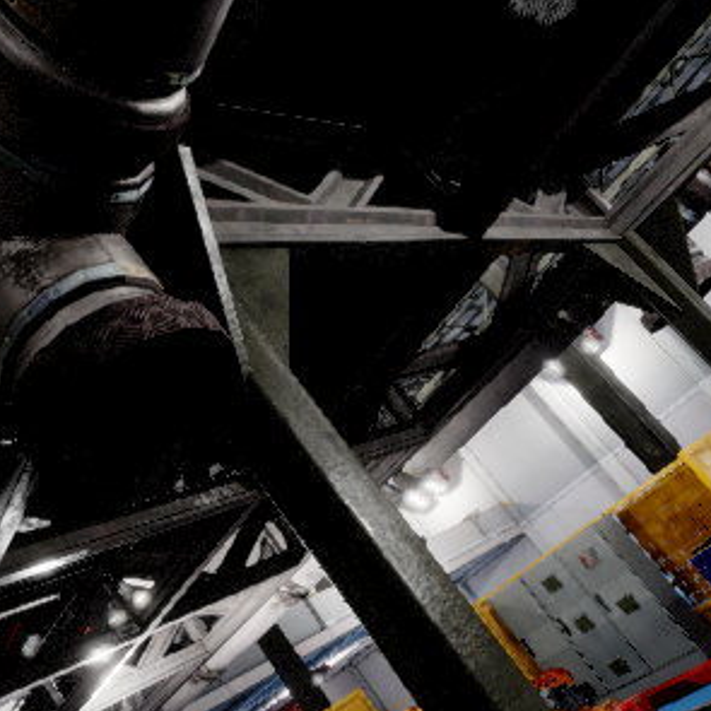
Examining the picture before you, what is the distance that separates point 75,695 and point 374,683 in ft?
102

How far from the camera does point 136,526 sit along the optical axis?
409 centimetres

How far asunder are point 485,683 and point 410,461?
16.4 feet

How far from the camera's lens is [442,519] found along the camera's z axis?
3215 cm

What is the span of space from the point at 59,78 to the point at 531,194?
156 inches

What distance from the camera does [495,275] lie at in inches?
515

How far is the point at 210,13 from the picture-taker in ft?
5.66

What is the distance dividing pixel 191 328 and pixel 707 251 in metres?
26.6

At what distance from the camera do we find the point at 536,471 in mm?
29507

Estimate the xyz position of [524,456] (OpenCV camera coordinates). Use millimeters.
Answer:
(6039, 3969, 29745)

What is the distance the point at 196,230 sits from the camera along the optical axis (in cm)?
211

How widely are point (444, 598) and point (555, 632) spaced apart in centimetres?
1014

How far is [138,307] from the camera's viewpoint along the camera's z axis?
1.73 metres

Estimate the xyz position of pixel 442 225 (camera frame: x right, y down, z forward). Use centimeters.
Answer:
(37, -56, 395)

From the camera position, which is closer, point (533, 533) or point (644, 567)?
point (644, 567)

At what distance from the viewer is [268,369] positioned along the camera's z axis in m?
2.14

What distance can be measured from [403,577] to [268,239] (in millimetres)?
1379

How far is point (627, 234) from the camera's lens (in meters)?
5.43

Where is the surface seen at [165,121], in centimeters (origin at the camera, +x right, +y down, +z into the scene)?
(-44, -51, 184)
